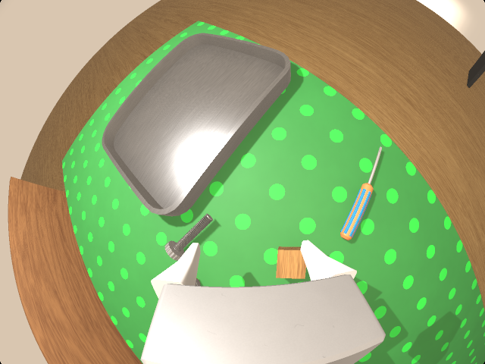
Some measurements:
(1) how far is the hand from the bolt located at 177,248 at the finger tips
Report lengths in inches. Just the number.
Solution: 4.4
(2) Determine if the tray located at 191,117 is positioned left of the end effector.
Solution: yes
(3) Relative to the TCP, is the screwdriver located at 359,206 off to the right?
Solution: yes
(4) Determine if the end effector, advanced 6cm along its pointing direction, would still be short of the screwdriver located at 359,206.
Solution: no
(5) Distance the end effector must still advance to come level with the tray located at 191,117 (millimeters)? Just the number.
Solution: 172
